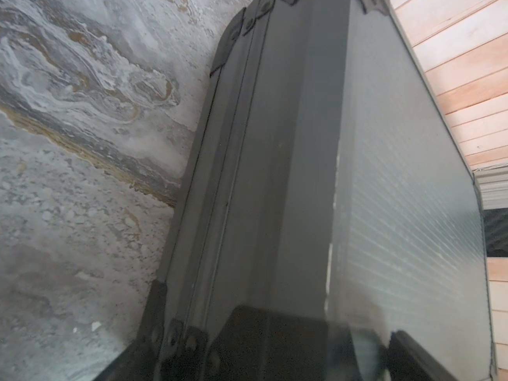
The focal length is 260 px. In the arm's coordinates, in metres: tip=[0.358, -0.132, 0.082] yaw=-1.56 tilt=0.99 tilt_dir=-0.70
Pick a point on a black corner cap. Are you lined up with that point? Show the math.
Black corner cap: pixel (267, 363)
Where the gripper would land, going straight down: (271, 345)
Offset right in the image ≈ -0.020 m
Offset up in the image ≈ 0.003 m
Image right, in the arm's axes = (cos(yaw), sin(yaw)) = (cos(-1.56), sin(-1.56)) = (0.011, -1.000)
Image up, in the arm's axes = (-sin(yaw), cos(yaw)) = (1.000, 0.011)
Move = offset right × image right + offset up × image up = -0.020 × (0.011, -1.000) + 0.003 × (1.000, 0.011) = (0.003, 0.020) m
Target = tip + move = (0.358, -0.132) + (0.003, 0.020) = (0.361, -0.112) m
Distance to move = √(0.003² + 0.020²) = 0.02022 m
Lined up (within 0.02 m)? 0.02022 ≥ 0.02, so no
